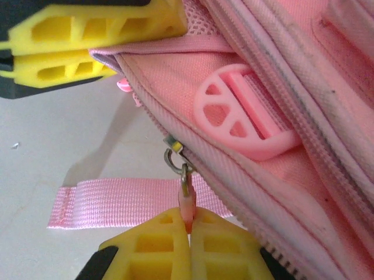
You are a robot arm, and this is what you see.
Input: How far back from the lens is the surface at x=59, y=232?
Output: 13.9 centimeters
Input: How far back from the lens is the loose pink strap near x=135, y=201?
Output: 14.0 centimeters
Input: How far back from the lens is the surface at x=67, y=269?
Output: 12.9 centimeters
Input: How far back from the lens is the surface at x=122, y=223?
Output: 13.5 centimeters
